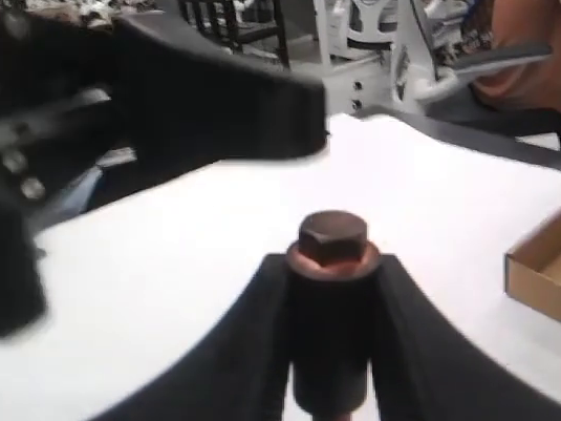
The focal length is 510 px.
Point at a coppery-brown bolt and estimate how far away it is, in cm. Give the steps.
Location: (333, 235)
Edge pixels: (298, 238), (367, 238)
Size in pixels = 367 − 298 = 69 px
Real size ≈ 1.5 cm
Depth = focal length × real size / size in pixels = 510 × 1.5 / 69 = 11.1 cm
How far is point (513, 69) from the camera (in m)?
1.517
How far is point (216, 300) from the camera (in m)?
0.466
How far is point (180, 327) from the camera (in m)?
0.440
